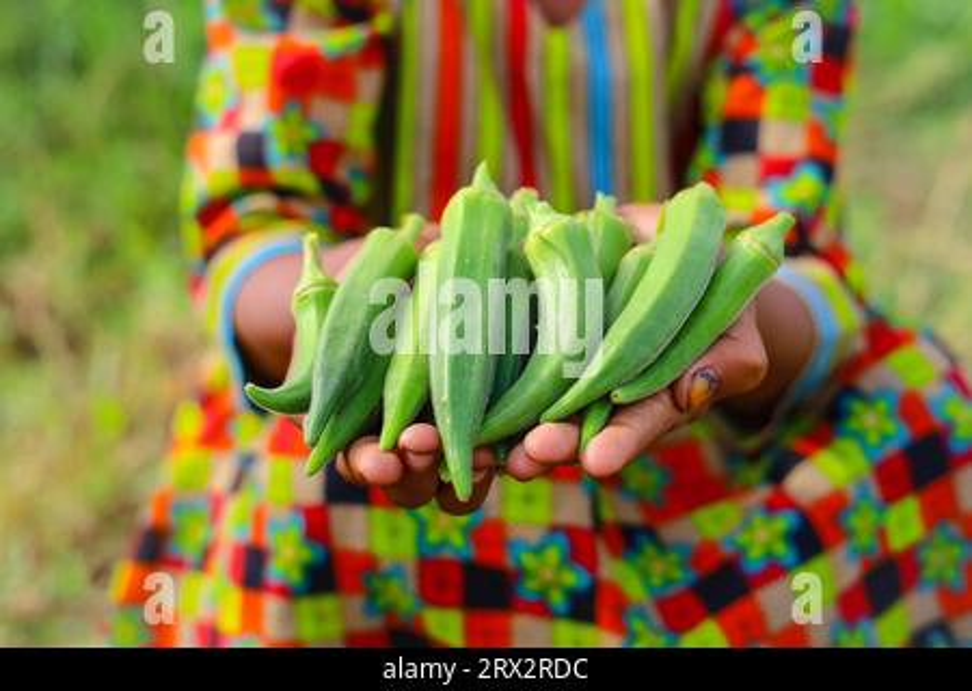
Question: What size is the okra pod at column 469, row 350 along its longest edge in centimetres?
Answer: 12.5

